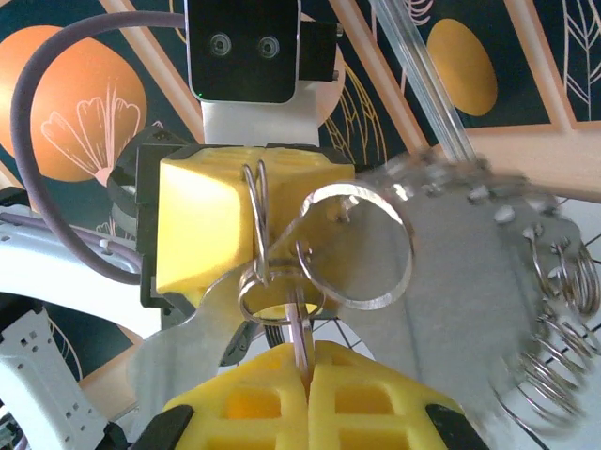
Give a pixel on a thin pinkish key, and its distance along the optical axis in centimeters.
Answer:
(300,330), 8.4 centimeters

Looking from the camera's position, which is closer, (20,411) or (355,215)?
(355,215)

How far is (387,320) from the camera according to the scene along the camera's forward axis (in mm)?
100

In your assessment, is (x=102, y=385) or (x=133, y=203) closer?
(x=133, y=203)

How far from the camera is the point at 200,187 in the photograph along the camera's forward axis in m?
0.081

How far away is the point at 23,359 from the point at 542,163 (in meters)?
0.750

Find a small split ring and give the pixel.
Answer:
[246, 298]

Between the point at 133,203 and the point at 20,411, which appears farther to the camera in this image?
the point at 20,411

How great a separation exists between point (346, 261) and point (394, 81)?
2.423 ft

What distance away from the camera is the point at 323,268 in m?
0.084

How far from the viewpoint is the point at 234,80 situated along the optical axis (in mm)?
149

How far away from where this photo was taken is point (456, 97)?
2.316 ft

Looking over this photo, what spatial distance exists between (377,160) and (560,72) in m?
0.348

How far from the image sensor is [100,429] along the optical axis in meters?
0.455

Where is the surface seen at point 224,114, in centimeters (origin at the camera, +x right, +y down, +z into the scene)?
(-3.3, -5.0, 16.1)

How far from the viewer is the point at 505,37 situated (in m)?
0.519

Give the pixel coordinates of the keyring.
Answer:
(255, 199)

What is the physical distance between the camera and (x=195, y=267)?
0.082m

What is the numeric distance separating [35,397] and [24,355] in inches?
1.91

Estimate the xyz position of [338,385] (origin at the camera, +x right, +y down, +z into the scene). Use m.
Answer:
(0.007, 0.030, 0.070)
